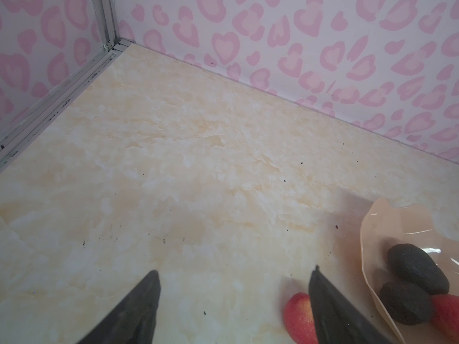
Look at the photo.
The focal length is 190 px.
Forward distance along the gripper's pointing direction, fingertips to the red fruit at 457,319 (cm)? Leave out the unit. 8.7
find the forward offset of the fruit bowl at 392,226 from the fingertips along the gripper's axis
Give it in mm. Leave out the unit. 211
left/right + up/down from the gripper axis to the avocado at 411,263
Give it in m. right by 0.280 / down by 0.167
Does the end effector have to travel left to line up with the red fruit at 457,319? No
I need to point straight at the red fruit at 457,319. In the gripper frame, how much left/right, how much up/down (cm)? right by 31.0 / down by 20.2
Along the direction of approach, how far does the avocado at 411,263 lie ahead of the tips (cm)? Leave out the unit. 14.4
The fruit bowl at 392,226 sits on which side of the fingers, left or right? right
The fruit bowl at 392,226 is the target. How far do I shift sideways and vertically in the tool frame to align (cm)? right by 29.7 / down by 15.7
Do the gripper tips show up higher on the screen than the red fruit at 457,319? Yes
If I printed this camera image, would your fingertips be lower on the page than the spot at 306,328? No
